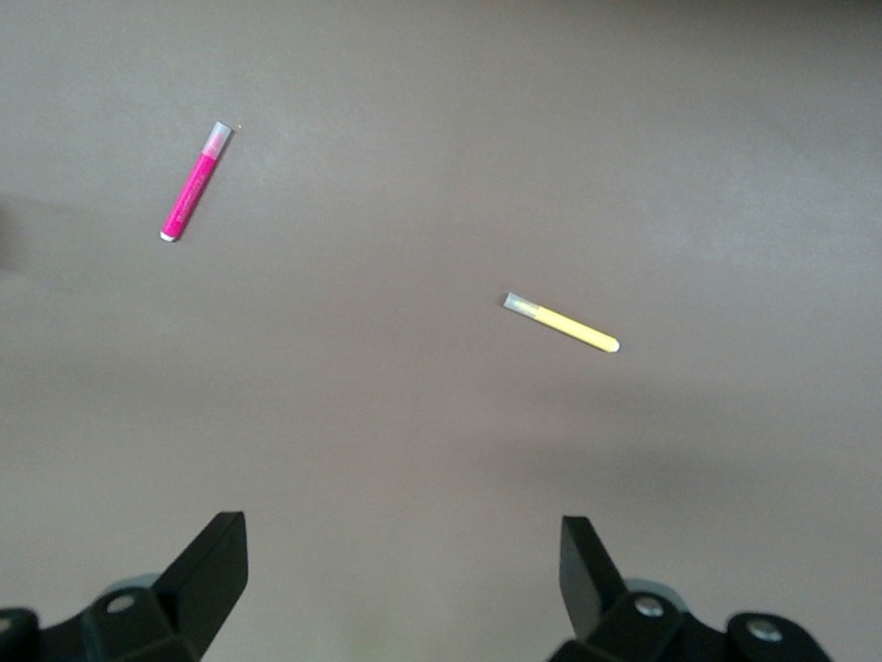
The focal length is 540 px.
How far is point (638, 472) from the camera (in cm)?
61.4
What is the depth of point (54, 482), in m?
0.61
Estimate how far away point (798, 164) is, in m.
0.56
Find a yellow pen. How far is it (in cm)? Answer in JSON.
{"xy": [528, 309], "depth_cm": 57.4}
